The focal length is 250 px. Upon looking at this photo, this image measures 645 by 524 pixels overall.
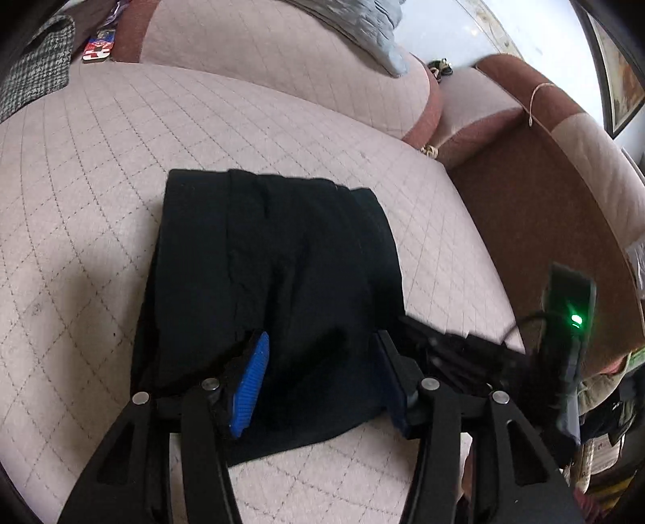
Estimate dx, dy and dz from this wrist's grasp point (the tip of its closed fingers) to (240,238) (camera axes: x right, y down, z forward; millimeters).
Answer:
(-45, -53, 5)

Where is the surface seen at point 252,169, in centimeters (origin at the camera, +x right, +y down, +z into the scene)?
(-6.8, -10.0, 22.8)

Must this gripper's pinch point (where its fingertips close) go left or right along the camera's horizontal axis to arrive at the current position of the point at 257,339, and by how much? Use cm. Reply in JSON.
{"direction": "left", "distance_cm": 2.9}

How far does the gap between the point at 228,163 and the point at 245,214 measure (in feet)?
0.37

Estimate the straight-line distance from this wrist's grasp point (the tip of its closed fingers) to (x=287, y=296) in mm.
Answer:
28

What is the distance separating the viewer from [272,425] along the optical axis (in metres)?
0.12

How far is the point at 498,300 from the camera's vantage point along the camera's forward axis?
411 millimetres

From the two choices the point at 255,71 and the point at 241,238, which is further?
the point at 255,71

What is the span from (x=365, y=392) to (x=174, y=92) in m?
0.40

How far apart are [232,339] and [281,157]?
219 mm

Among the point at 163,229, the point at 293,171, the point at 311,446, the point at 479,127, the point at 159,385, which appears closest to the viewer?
the point at 159,385

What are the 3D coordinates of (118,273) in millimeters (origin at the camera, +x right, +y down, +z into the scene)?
(-135, 2, 126)

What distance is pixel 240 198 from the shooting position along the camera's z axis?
0.14 metres

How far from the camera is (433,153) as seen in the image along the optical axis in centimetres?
60.2

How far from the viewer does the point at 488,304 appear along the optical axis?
37.4 cm

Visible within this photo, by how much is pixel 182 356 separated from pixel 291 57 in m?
0.49

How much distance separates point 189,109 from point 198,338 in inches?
10.98

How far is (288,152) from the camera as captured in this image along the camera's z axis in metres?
0.27

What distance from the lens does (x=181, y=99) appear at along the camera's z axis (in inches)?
8.92

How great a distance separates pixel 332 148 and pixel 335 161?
0.106 ft

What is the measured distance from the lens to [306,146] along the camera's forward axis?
297 mm

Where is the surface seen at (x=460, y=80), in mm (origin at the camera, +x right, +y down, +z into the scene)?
(456, -620, 536)

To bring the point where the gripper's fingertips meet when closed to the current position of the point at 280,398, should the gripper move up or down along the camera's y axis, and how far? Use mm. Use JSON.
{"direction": "down", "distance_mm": 37}

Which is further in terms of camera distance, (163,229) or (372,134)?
(372,134)

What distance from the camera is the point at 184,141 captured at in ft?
0.66

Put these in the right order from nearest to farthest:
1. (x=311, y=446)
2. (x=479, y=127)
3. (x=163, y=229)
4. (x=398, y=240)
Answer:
(x=163, y=229)
(x=311, y=446)
(x=398, y=240)
(x=479, y=127)

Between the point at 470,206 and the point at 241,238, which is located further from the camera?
the point at 470,206
